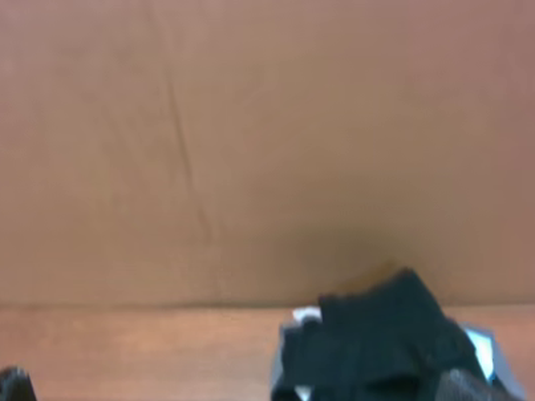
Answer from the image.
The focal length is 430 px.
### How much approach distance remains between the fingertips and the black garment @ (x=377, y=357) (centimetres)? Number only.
28.0

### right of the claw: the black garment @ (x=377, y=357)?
yep

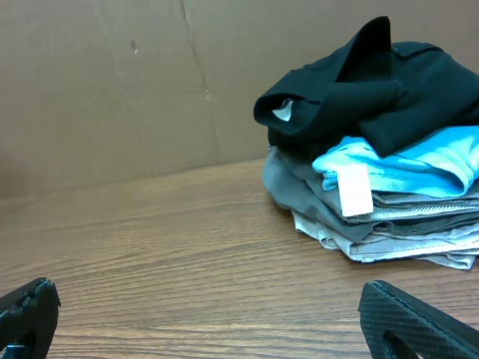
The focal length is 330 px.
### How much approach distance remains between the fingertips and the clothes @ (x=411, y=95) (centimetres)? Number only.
24.5

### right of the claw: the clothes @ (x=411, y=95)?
yep

